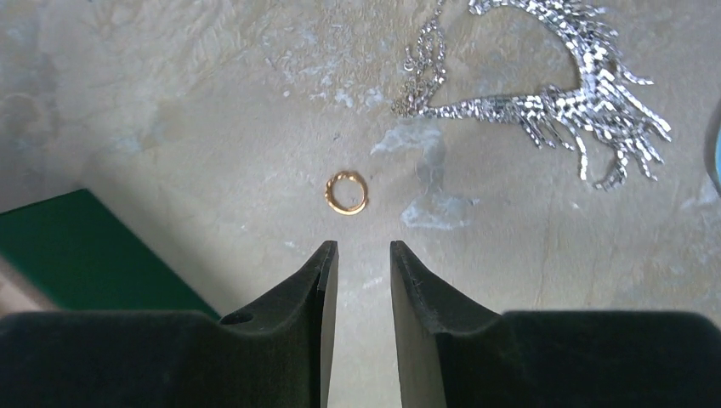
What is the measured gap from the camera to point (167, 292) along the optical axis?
215 millimetres

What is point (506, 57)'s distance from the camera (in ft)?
0.49

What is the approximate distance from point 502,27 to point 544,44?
18 millimetres

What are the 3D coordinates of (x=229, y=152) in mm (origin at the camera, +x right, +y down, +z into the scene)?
(-71, -30, 191)

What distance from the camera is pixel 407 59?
0.518 feet

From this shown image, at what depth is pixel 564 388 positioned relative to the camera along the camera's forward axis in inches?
1.19

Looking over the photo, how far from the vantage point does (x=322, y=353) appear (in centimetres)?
9.7

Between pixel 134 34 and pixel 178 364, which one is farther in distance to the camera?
pixel 134 34

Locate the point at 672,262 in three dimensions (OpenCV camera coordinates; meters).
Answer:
(0.136, 0.023, 0.162)

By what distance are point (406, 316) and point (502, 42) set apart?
0.12 meters

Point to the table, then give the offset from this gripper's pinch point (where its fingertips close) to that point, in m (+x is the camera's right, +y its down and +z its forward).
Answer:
[169,102], offset (-0.100, -0.071, 0.039)

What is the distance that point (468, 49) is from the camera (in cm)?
15.2

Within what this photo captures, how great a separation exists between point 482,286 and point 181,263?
175 mm

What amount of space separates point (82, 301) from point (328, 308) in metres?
0.15

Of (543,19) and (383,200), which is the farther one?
(383,200)

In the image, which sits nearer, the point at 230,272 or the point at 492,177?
the point at 492,177

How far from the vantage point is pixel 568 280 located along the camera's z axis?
175mm

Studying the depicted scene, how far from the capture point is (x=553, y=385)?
0.03 m
